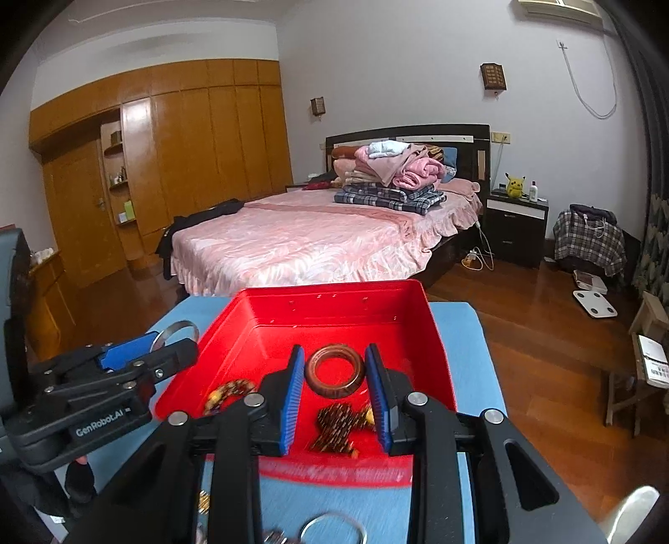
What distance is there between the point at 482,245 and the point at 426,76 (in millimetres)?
1652

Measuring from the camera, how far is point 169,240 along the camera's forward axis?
1.551 metres

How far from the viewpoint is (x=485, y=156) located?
1.667 meters

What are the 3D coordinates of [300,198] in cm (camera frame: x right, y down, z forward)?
(-26.6, -66.6, 189.5)

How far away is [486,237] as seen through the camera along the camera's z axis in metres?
1.649

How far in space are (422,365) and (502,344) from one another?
37.52 inches

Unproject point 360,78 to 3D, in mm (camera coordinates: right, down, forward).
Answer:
(286, -2278, 2136)

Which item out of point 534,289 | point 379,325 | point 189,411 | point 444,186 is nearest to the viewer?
point 189,411

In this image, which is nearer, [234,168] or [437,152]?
[437,152]

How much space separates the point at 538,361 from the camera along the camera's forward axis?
0.792 meters

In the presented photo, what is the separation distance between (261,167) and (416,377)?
3.651 meters

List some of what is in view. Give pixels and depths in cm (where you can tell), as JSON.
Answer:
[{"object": "wooden wardrobe", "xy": [188, 168], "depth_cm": 253.7}, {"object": "yellow-brown bracelet", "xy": [228, 393]}, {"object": "brown wooden ring", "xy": [312, 370]}, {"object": "silver ring", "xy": [330, 529]}]

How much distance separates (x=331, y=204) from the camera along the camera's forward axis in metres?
1.513

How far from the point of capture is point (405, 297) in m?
0.325

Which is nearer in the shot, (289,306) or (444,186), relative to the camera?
(289,306)

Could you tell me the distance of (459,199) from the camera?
1.564 metres

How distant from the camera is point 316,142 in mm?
3015

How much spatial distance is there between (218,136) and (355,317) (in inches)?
133.14
